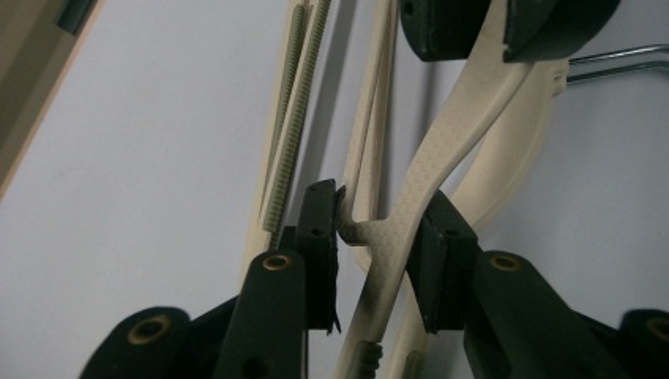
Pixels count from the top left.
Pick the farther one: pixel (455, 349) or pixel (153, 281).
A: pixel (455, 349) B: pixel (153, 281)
B

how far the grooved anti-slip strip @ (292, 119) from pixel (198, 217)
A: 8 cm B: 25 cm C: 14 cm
A

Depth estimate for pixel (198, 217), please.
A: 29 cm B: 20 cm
B

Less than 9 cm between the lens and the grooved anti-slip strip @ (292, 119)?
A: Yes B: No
B

